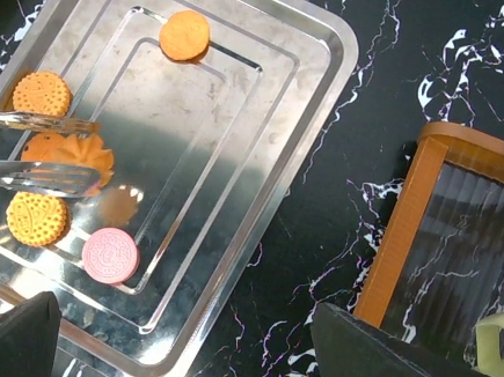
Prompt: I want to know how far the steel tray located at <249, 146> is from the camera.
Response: The camera is 0.376 m from the steel tray located at <249, 146>.

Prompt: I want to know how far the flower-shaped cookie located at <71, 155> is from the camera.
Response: The camera is 0.376 m from the flower-shaped cookie located at <71, 155>.

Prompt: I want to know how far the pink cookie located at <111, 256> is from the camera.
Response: The camera is 0.363 m from the pink cookie located at <111, 256>.

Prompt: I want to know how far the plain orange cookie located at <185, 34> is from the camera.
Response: The camera is 0.382 m from the plain orange cookie located at <185, 34>.

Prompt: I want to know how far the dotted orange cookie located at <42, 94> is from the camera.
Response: The camera is 0.376 m from the dotted orange cookie located at <42, 94>.

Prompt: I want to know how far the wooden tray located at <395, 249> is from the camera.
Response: The camera is 0.341 m from the wooden tray located at <395, 249>.

